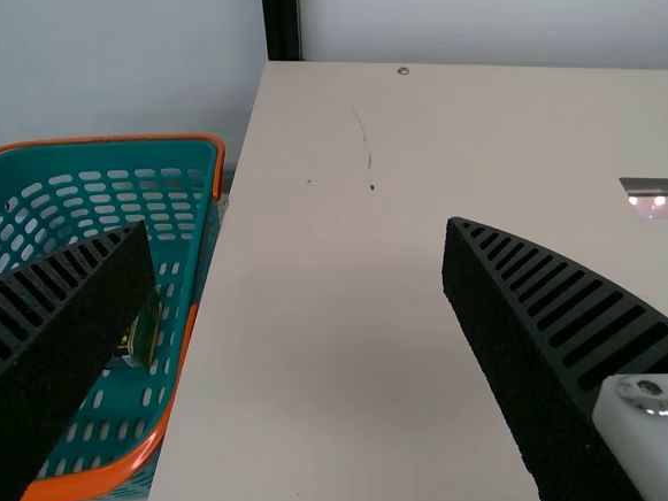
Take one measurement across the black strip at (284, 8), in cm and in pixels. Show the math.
Real size ≈ 4.0 cm
Edge pixels: (264, 10), (298, 8)
Size in the image = √((298 - 264)² + (10 - 8)²) = 34 px
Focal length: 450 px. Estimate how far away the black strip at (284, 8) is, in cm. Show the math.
Depth = focal length × real size / size in the image = 450 × 4.0 / 34 = 52.9 cm
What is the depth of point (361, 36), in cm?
57.8
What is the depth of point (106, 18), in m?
0.573
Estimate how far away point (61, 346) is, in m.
0.088
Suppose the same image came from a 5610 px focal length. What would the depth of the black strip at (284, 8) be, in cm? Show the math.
Depth = focal length × real size / size in the image = 5610 × 4.0 / 34 = 660.0 cm
